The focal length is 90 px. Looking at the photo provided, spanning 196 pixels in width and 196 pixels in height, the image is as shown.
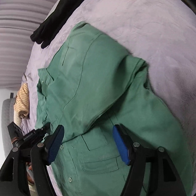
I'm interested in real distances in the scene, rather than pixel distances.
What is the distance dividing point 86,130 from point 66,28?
0.31 metres

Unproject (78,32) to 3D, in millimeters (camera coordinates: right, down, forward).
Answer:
(-37, -138, 155)

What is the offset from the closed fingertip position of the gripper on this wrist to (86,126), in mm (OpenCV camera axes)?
(-6, 5, 20)

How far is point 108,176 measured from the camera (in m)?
0.11

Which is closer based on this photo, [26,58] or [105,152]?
[105,152]

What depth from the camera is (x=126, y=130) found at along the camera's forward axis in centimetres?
11.4

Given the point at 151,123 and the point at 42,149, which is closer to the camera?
the point at 42,149

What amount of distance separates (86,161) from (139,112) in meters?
0.14

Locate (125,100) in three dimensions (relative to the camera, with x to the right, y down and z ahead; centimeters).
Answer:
(3.5, 0.3, 11.5)

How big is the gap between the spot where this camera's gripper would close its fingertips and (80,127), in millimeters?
42

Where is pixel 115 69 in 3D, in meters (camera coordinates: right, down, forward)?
(0.021, -0.034, 0.107)

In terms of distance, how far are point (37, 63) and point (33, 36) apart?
0.889 ft

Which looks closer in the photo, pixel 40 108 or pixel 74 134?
pixel 74 134

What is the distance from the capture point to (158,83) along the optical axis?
0.09 m

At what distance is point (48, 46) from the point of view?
347 mm

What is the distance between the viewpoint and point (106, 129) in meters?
0.14

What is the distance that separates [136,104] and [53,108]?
223mm

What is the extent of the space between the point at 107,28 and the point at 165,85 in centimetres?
13.1

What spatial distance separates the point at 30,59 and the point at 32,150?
1294 millimetres

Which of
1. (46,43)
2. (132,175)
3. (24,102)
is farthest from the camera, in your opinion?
(24,102)

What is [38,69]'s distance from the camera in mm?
299

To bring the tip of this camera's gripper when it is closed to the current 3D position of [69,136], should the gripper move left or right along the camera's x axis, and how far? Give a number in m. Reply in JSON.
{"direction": "left", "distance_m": 0.051}

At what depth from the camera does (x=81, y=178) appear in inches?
6.08

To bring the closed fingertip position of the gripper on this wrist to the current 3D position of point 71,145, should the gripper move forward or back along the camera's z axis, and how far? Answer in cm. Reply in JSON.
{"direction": "forward", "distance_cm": 7.0}

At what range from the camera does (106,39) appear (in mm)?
118

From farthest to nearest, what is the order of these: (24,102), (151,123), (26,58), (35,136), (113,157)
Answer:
1. (26,58)
2. (24,102)
3. (35,136)
4. (113,157)
5. (151,123)

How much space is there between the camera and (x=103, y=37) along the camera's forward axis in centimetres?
12.1
